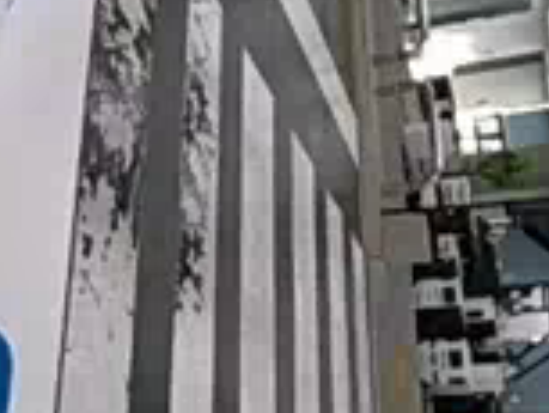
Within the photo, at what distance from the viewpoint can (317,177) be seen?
5606 millimetres

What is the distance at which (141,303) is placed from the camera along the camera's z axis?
2.60m

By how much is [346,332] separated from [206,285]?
291.4 centimetres

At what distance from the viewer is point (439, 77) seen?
375.44 inches

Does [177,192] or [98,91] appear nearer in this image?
[98,91]

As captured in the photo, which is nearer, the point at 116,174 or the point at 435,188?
the point at 116,174

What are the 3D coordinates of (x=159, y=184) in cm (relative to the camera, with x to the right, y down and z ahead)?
(-42.9, -8.0, 285.3)

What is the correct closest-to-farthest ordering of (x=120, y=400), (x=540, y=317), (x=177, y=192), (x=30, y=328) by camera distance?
(x=30, y=328) → (x=120, y=400) → (x=177, y=192) → (x=540, y=317)

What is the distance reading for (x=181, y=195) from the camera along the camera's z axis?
305.3cm

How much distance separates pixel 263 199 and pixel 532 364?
781.2 centimetres

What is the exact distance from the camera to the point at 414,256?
7411 millimetres

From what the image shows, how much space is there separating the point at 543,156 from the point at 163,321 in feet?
24.24

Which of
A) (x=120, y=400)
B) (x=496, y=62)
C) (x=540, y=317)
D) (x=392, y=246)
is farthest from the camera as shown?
(x=540, y=317)

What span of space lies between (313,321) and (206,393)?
199.6 centimetres

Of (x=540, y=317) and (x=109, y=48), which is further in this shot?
(x=540, y=317)

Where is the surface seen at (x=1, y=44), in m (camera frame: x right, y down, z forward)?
(-0.235, -0.139, 0.648)

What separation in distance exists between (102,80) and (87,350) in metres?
0.87

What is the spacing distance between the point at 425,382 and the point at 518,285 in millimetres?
1978

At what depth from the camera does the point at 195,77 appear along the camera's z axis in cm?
337.5

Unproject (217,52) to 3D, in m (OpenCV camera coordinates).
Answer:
(-0.283, -0.740, 3.721)

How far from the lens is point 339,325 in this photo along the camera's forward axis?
576.2 cm

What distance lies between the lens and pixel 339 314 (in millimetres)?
5810

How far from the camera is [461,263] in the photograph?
1016.9cm
